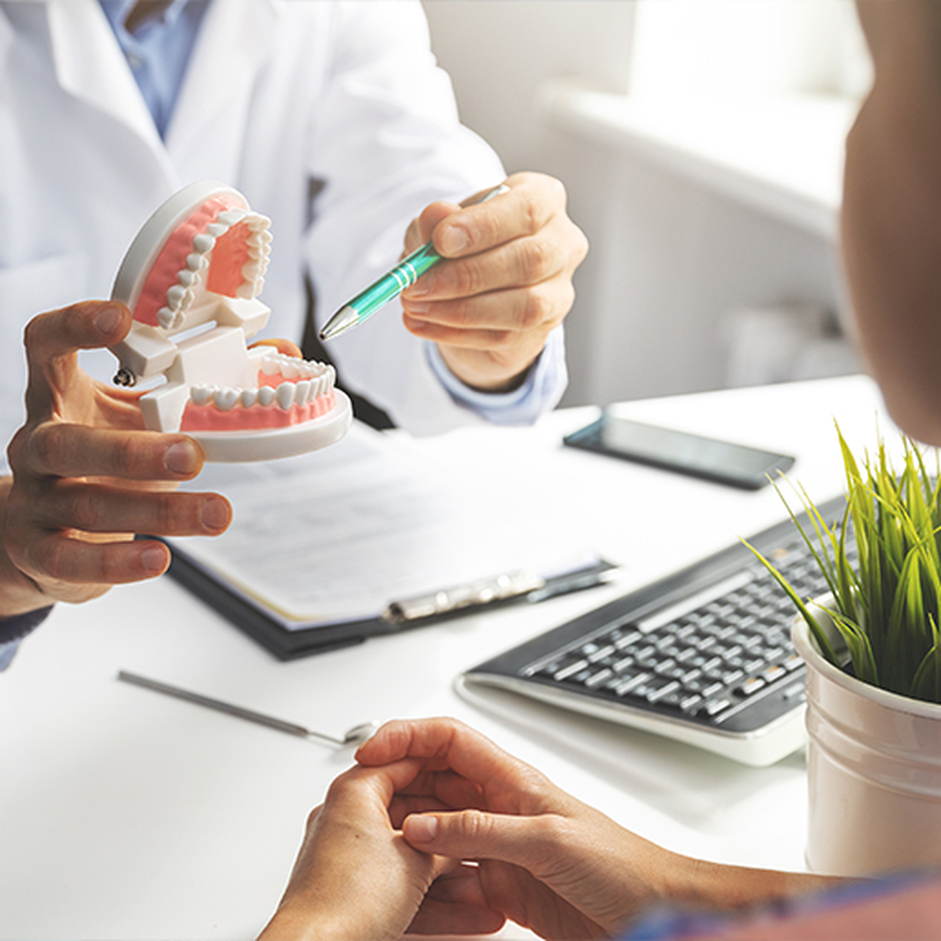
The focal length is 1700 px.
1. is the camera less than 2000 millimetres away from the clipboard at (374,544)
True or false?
True.
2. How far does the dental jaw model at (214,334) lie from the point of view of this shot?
About 27.3 inches.
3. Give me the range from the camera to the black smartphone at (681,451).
About 45.0 inches.
